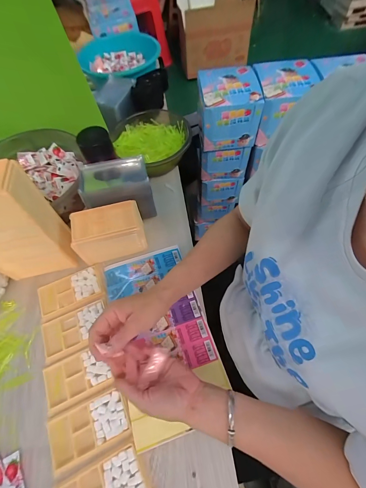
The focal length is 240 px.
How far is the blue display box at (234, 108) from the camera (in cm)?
65.7
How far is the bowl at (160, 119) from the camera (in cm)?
65.1
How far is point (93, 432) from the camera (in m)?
0.389
